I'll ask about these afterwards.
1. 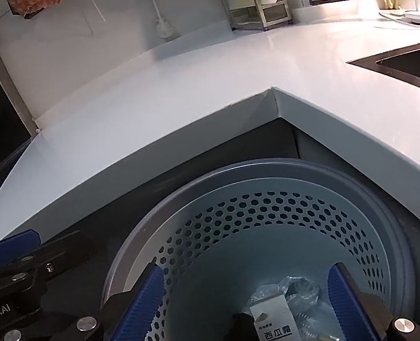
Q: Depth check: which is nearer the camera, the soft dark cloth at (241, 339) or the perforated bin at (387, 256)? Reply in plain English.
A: When the soft dark cloth at (241, 339) and the perforated bin at (387, 256) are compared by distance to the camera, the closer is the perforated bin.
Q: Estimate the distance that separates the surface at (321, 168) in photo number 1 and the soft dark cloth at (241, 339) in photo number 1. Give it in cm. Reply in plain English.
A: Taking depth into account, the surface at (321, 168) in photo number 1 and the soft dark cloth at (241, 339) in photo number 1 are 27.9 centimeters apart.
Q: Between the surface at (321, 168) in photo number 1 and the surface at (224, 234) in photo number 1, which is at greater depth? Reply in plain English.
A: Of the pair the surface at (321, 168) in photo number 1 and the surface at (224, 234) in photo number 1, the one farther out is the surface at (224, 234) in photo number 1.
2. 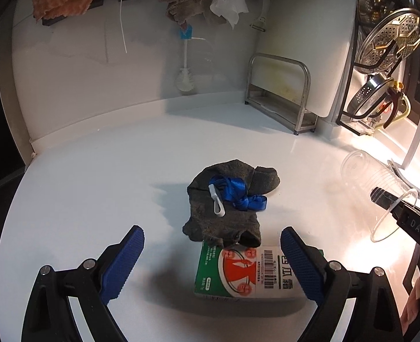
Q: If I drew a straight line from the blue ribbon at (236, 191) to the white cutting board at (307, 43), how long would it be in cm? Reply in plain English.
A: Measured in 3D, the distance from the blue ribbon at (236, 191) to the white cutting board at (307, 43) is 36.6 centimeters.
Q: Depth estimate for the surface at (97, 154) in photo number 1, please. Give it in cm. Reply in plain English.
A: The surface at (97, 154) in photo number 1 sits 31.3 centimeters from the camera.
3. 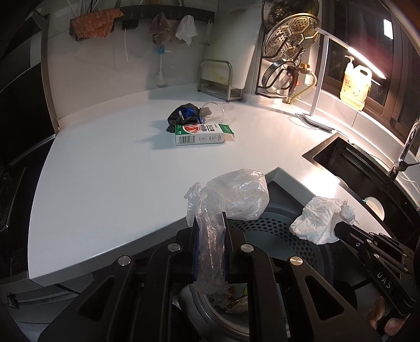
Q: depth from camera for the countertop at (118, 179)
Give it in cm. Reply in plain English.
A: The distance from the camera to the countertop at (118, 179) is 24.4 centimeters.
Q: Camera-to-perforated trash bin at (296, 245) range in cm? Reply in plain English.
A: The camera is separated from the perforated trash bin at (296, 245) by 31.1 centimeters.
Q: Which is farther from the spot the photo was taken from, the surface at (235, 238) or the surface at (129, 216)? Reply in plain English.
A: Measured from the camera, the farther of the surface at (235, 238) and the surface at (129, 216) is the surface at (129, 216).
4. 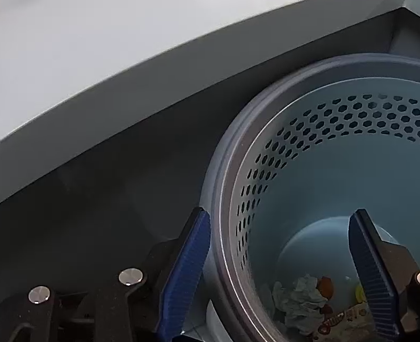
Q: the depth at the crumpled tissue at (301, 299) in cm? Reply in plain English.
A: The crumpled tissue at (301, 299) lies at roughly 35.4 centimeters from the camera.
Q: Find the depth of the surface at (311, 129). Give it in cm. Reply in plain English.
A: The depth of the surface at (311, 129) is 27.4 centimeters.
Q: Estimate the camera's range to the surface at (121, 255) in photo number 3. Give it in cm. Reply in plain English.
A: Measured from the camera, the surface at (121, 255) in photo number 3 is 17.0 centimeters away.
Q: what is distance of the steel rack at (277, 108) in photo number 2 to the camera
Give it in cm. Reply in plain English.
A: The steel rack at (277, 108) in photo number 2 sits 44.0 centimeters from the camera.
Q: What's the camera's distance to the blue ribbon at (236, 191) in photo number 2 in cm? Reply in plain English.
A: Measured from the camera, the blue ribbon at (236, 191) in photo number 2 is 19.1 centimeters away.
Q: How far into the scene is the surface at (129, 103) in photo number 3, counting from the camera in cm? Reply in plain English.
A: The depth at the surface at (129, 103) in photo number 3 is 56.3 centimeters.
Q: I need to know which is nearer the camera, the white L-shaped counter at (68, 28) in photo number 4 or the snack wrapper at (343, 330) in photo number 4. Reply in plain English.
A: For the white L-shaped counter at (68, 28) in photo number 4 versus the snack wrapper at (343, 330) in photo number 4, closer to the camera is the white L-shaped counter.
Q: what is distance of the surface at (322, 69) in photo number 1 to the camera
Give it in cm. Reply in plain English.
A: The surface at (322, 69) in photo number 1 appears at a camera distance of 27.9 centimeters.
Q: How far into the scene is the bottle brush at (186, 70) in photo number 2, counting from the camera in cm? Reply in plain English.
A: Relative to the camera, the bottle brush at (186, 70) in photo number 2 sits at a depth of 40.5 centimeters.
